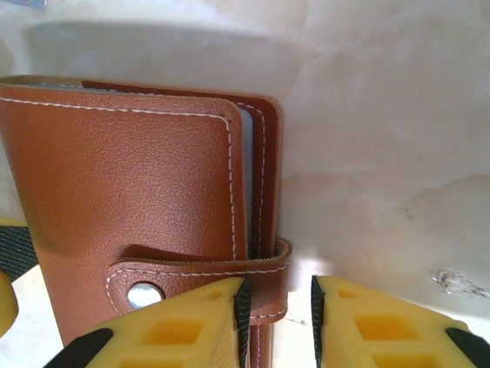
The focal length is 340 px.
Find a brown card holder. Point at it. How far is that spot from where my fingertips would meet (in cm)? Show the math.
Where the fingertips would meet: pixel (280, 292), depth ≈ 9.3 cm
Brown card holder: pixel (128, 172), depth ≈ 8.1 cm
Ahead = object depth − fingertip depth = 8.1 − 9.3 = -1.2 cm
Right of the fingertips ≈ -3.7 cm
Down from the fingertips ≈ -3.3 cm
Distance = √(ahead² + right² + down²) = √((-1.2)² + (-3.7)² + (-3.3)²) = 5.1 cm
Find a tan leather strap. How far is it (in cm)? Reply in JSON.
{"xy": [175, 278], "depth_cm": 8.8}
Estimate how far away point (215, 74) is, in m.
0.088
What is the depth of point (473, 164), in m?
0.076
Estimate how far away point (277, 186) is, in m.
0.088
